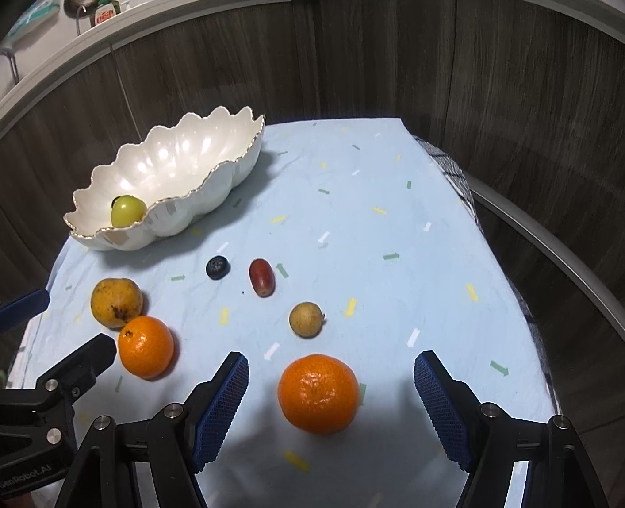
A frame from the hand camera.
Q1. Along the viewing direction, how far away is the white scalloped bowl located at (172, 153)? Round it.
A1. 38 centimeters or so.

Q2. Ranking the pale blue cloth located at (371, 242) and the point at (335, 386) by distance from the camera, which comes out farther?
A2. Farther: the pale blue cloth located at (371, 242)

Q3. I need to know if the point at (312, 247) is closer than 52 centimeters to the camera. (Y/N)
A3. Y

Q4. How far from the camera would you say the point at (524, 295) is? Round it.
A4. Somewhere near 36 centimeters.

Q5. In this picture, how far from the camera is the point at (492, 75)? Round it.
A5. Close to 25 centimeters.

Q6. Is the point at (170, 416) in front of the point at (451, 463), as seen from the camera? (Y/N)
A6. Y

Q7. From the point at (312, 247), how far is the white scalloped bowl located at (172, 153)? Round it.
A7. Close to 31 centimeters.

